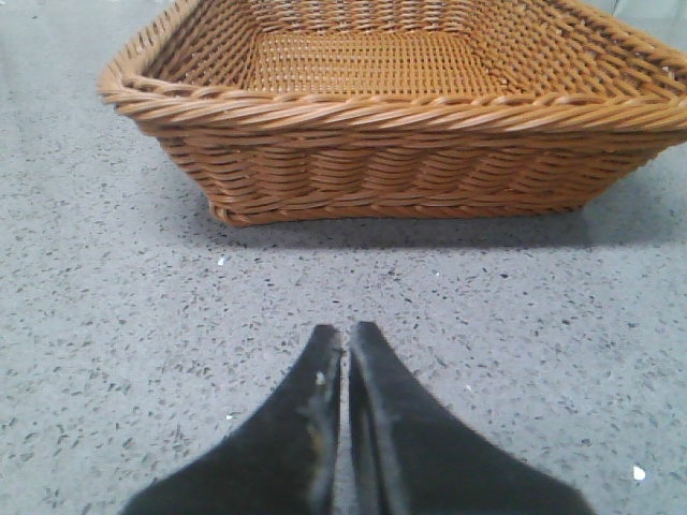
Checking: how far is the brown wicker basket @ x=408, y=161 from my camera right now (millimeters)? 204 mm
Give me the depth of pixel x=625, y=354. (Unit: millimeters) 180 mm
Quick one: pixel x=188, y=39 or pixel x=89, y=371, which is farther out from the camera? pixel x=188, y=39
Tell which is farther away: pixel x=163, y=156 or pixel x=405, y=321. pixel x=163, y=156
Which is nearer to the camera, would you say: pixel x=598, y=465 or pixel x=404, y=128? pixel x=598, y=465
